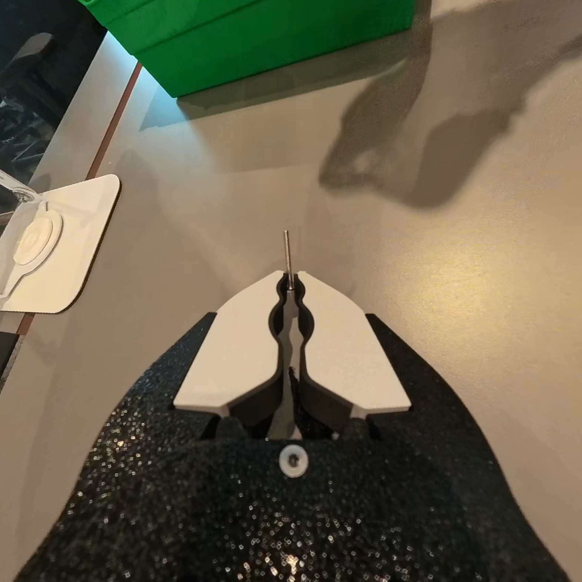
- measured depth of the desk seen at x=409, y=315: 13.1 cm
- distance camera to the spot at x=244, y=338: 8.4 cm
- sensor-to-spot at x=570, y=151 distance: 12.9 cm
